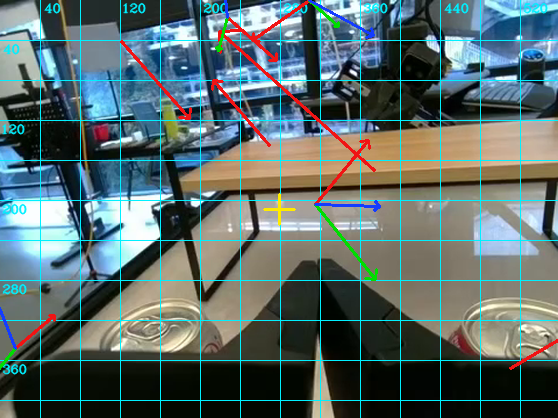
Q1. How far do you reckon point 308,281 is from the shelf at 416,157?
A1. 301 mm.

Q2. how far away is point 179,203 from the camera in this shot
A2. 394 mm.

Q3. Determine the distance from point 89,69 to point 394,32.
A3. 3195 mm.

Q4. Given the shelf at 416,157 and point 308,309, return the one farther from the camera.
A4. The shelf at 416,157.

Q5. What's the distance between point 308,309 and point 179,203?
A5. 339 mm.

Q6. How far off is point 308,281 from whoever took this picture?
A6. 89 mm.

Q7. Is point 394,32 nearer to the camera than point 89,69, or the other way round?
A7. Point 394,32.

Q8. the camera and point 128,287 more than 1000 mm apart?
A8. Nope.

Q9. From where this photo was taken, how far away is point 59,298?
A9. 2199 mm.

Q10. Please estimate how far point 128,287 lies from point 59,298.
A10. 2096 mm.

